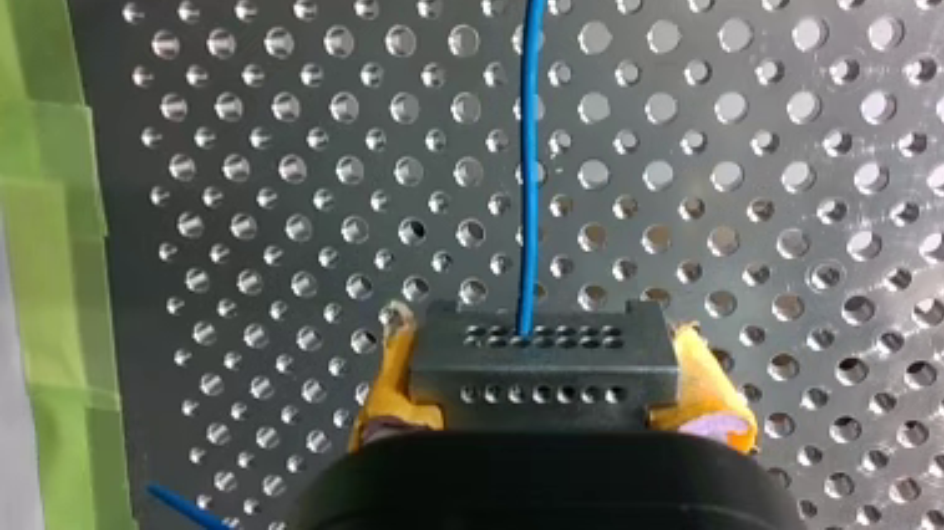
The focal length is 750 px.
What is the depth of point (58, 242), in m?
0.272
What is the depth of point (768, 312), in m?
0.235
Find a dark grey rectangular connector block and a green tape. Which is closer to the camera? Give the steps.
Dark grey rectangular connector block: at (576, 376), depth ≈ 11.2 cm
Green tape: at (48, 187), depth ≈ 26.7 cm
Depths: 11.2 < 26.7
Answer: dark grey rectangular connector block
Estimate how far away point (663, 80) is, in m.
0.222
